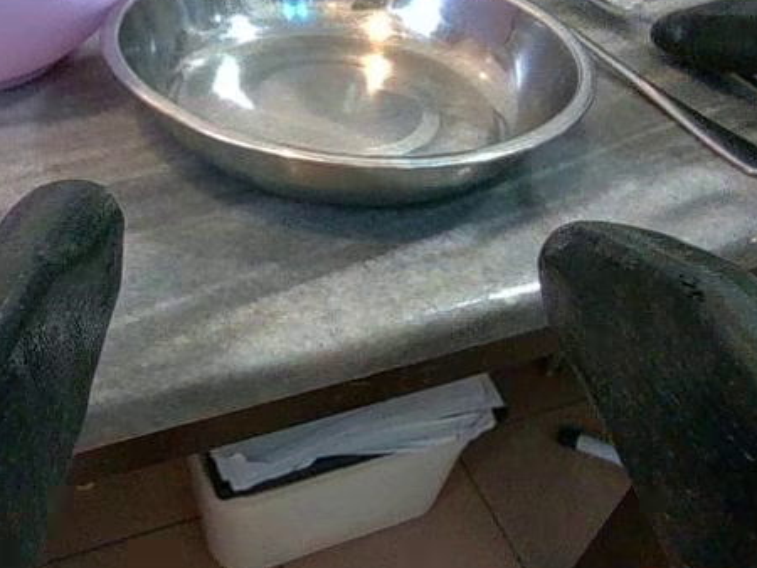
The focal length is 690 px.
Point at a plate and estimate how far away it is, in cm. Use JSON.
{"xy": [347, 66], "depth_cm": 25.9}
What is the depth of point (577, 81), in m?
0.215
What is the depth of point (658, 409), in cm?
7.5
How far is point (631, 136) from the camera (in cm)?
23.8
